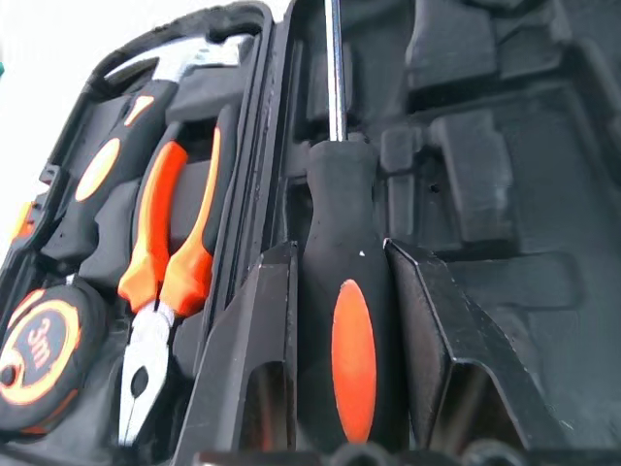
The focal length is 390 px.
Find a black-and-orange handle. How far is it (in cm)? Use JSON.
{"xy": [121, 159], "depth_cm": 18.9}
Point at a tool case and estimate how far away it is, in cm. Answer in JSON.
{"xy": [483, 102], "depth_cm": 15.0}
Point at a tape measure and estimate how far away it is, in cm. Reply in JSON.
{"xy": [54, 335], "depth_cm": 15.5}
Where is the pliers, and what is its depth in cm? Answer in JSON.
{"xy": [181, 276], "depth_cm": 14.6}
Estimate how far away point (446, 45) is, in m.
0.15
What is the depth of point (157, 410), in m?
0.13
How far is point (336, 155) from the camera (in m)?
0.10
